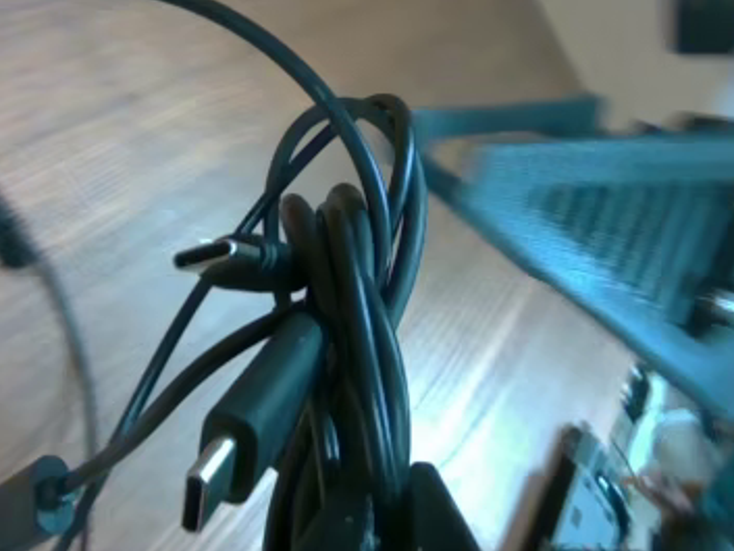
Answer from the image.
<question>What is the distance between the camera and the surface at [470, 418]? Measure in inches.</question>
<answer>19.3 inches</answer>
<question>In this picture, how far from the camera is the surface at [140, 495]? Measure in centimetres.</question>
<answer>31.3 centimetres</answer>
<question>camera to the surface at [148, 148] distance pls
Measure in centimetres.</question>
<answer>36.1 centimetres</answer>
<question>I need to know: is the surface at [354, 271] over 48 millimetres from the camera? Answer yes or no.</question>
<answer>Yes</answer>
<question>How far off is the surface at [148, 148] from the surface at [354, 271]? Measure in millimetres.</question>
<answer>291 millimetres</answer>
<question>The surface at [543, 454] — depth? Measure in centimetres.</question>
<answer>54.4 centimetres</answer>
